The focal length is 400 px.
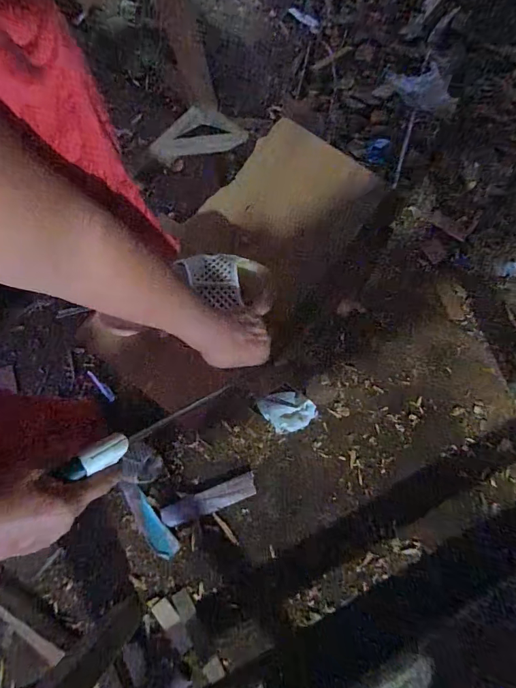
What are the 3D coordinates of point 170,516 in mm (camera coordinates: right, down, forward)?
(-209, 411, 946)

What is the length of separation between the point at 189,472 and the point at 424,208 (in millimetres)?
1004

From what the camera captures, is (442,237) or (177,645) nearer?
(177,645)

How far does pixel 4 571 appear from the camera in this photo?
953mm

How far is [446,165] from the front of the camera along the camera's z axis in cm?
121.0

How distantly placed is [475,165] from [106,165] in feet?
4.15

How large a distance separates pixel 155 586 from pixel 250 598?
22.3 centimetres

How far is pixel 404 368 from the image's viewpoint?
1014 mm

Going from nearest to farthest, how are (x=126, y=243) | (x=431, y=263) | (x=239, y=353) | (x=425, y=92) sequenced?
(x=126, y=243) < (x=239, y=353) < (x=431, y=263) < (x=425, y=92)

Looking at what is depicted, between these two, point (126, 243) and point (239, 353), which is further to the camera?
point (239, 353)

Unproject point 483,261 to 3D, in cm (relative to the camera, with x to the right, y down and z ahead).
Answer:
(64.7, -23.7, 113.5)

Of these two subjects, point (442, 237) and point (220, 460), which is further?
point (442, 237)

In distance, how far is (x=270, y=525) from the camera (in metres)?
0.94

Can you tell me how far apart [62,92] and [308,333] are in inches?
33.84

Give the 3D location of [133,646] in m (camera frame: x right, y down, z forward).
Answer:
(-0.275, 0.670, 0.877)

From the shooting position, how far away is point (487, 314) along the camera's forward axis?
42.21 inches

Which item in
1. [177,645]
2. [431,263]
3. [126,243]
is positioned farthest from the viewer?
[431,263]

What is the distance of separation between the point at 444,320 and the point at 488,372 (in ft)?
0.56

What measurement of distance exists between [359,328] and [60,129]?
888 mm

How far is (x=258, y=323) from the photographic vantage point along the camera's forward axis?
485 millimetres

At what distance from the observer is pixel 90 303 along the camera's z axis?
1.015 ft

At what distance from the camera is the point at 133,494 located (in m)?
0.95

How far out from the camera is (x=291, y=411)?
3.259 feet
